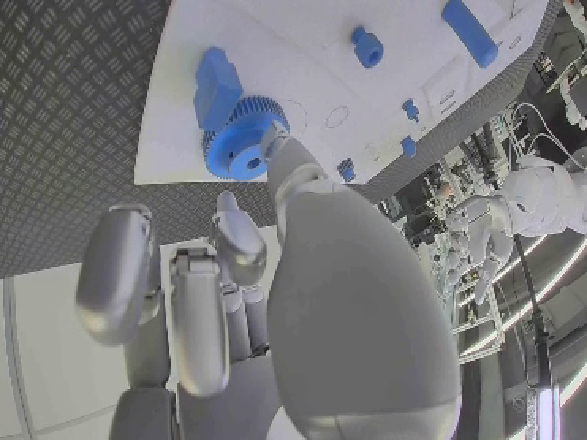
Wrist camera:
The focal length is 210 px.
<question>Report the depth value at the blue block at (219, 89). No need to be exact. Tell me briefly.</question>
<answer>From the lens, the blue block at (219, 89) is about 0.07 metres away.</answer>
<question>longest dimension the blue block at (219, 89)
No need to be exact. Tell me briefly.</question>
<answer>Along its longest axis, the blue block at (219, 89) measures 0.03 metres.</answer>
